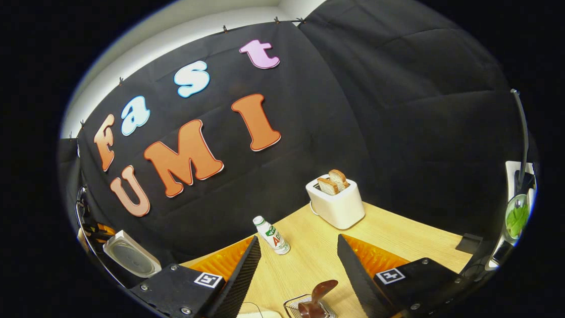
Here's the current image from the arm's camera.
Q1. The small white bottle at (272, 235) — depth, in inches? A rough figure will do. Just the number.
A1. 19

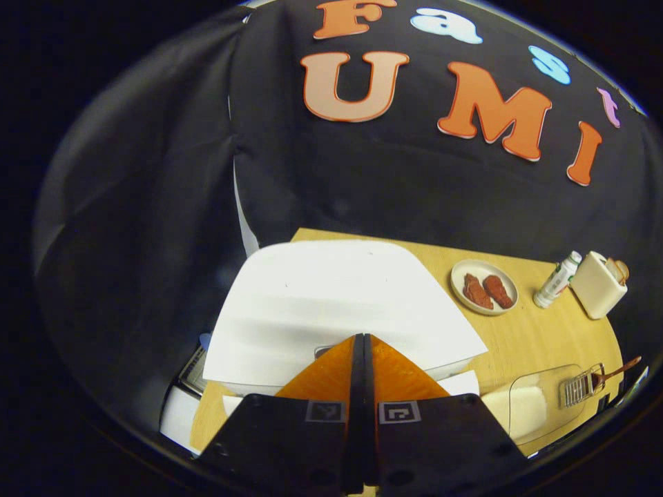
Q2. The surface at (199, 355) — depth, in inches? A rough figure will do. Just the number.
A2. 30

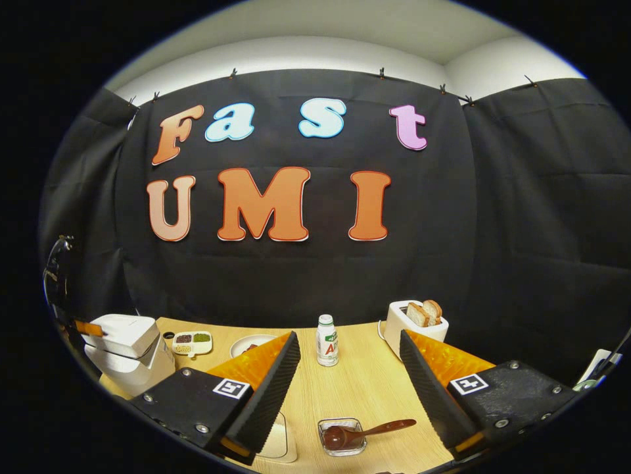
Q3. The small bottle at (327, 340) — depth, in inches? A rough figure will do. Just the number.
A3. 20

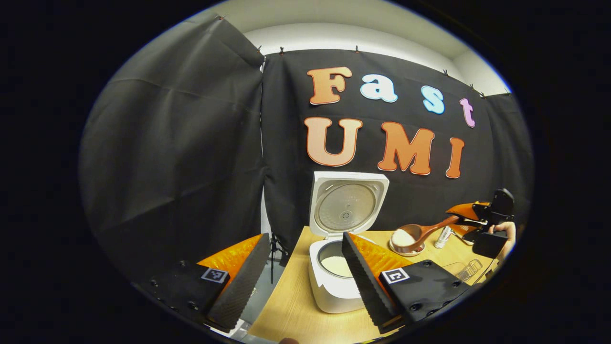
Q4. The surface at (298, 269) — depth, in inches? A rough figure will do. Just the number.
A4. 19

